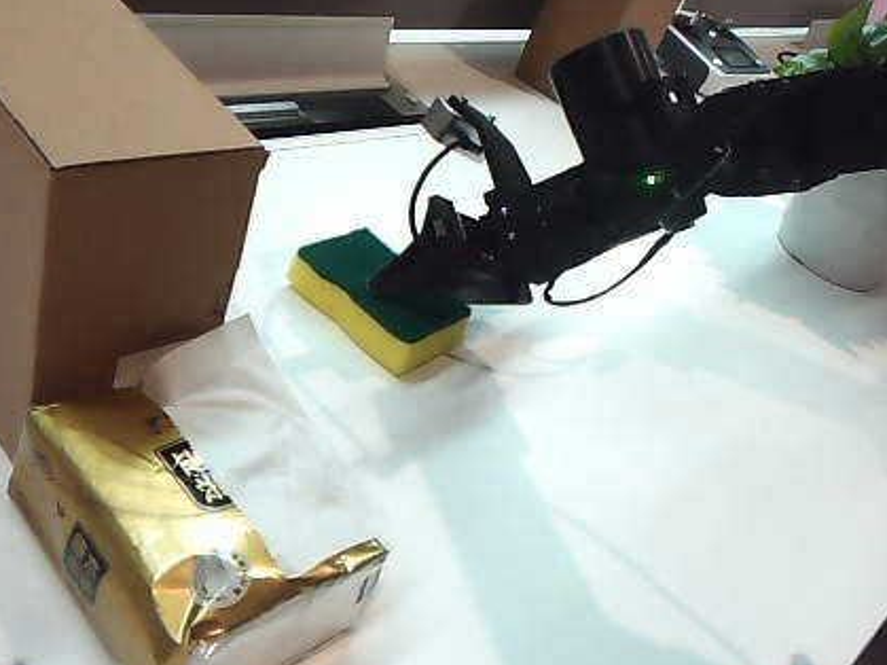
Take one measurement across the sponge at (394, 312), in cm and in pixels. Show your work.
Actual size ≈ 11.3 cm
Endpoints: (309, 244), (445, 353)
Size in pixels = √((445 − 309)² + (353 − 244)²) = 174 px
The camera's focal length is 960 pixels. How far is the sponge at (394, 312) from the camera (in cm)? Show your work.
Distance from the camera = focal length × actual size ÷ size in pixels = 960 × 11.3 ÷ 174 = 62.3 cm
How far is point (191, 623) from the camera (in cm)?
35.9
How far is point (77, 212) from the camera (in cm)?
36.4
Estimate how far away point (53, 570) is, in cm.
41.5
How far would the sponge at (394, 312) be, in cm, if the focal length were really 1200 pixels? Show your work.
Distance from the camera = focal length × actual size ÷ size in pixels = 1200 × 11.3 ÷ 174 = 77.9 cm
